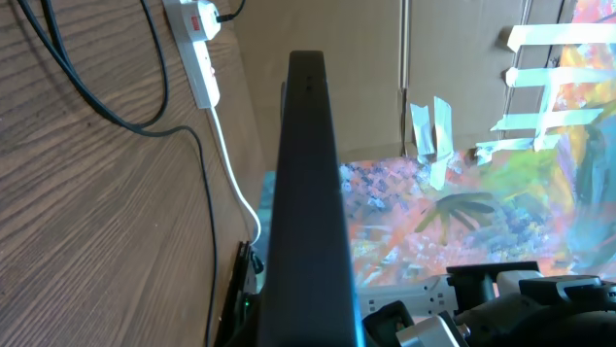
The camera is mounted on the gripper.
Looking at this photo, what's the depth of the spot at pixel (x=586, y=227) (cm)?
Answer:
Estimated at 122.1 centimetres.
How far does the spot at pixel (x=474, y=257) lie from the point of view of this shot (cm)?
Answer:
About 127.2 centimetres.
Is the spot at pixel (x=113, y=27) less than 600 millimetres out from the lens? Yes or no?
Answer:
Yes
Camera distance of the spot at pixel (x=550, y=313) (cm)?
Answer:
Depth: 19.9 centimetres.
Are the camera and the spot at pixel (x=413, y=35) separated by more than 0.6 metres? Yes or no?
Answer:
Yes
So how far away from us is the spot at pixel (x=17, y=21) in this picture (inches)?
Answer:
Maybe 8.3 inches.
